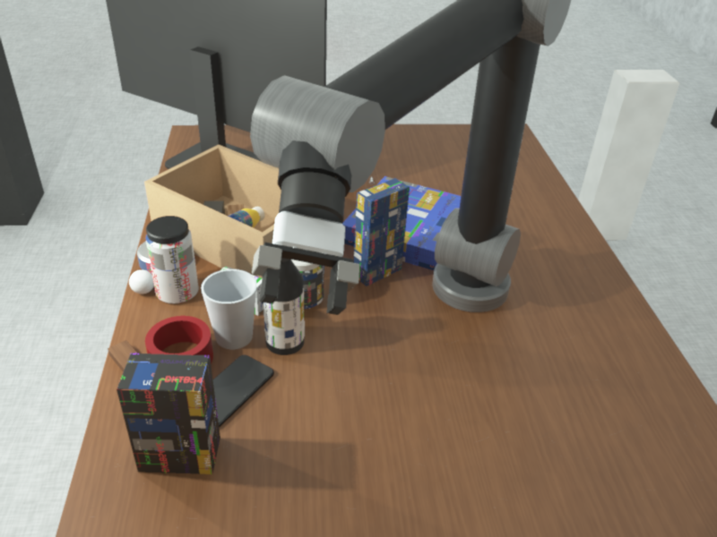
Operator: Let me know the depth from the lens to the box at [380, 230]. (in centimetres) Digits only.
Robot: 119.4
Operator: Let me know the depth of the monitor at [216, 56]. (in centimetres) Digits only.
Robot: 141.2
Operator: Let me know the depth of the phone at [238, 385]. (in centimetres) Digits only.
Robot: 103.3
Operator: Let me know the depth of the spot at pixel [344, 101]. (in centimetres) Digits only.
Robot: 73.2
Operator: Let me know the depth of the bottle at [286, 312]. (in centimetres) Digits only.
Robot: 104.5
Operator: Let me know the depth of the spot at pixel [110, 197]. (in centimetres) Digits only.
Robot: 266.0
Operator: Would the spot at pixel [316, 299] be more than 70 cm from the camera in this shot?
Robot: Yes.
